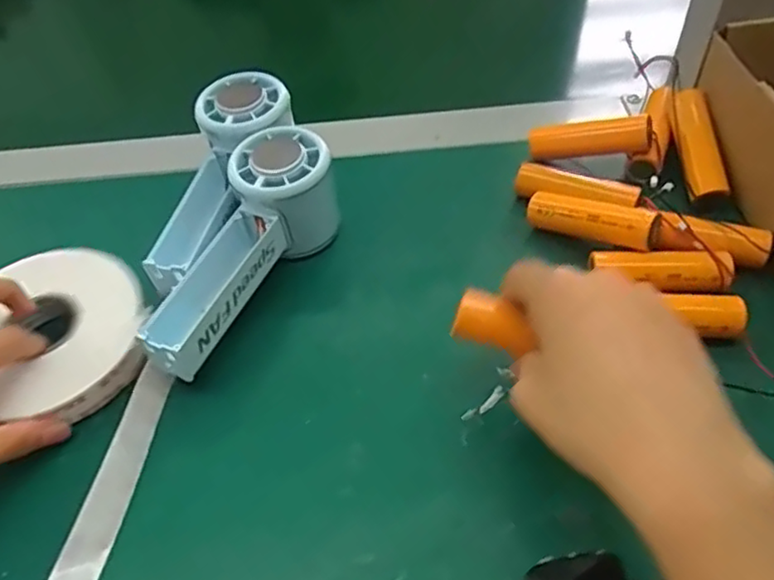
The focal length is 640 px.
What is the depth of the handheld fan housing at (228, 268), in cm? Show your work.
Edge pixels: (315, 133), (186, 381)
True size ~ 15.4 cm
Size in the image = sqrt((315 - 186)**2 + (381 - 133)**2) = 280 px
Distance = focal length * true size / size in the image = 640 * 15.4 / 280 = 35.2 cm
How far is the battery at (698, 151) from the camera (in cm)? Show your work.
Edge pixels: (683, 88), (710, 195)
True size ~ 6.7 cm
Size in the image = sqrt((710 - 683)**2 + (195 - 88)**2) = 110 px
Distance = focal length * true size / size in the image = 640 * 6.7 / 110 = 39.0 cm
